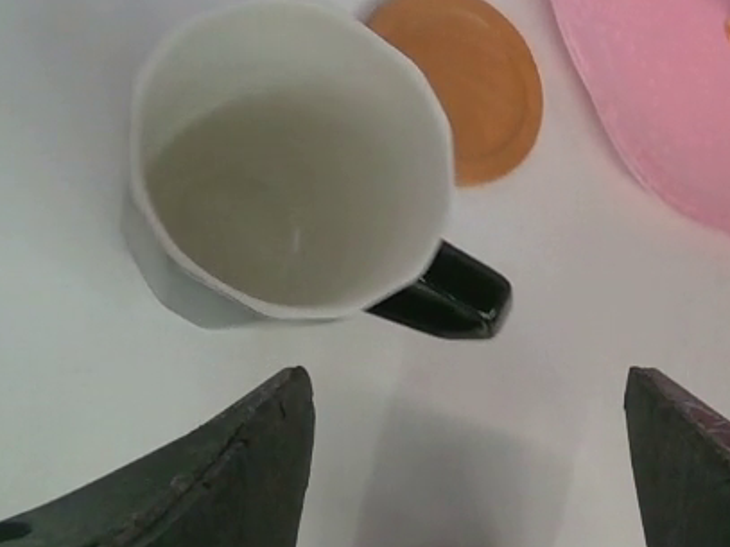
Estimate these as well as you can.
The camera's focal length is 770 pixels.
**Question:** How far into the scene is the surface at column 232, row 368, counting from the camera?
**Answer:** 29.4 cm

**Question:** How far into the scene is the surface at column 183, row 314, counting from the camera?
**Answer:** 26.8 cm

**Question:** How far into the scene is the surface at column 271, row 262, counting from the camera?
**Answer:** 29.3 cm

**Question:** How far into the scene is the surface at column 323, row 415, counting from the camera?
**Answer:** 30.2 cm

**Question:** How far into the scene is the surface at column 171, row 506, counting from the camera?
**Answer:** 8.6 cm

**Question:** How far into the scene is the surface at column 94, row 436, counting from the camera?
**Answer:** 27.6 cm

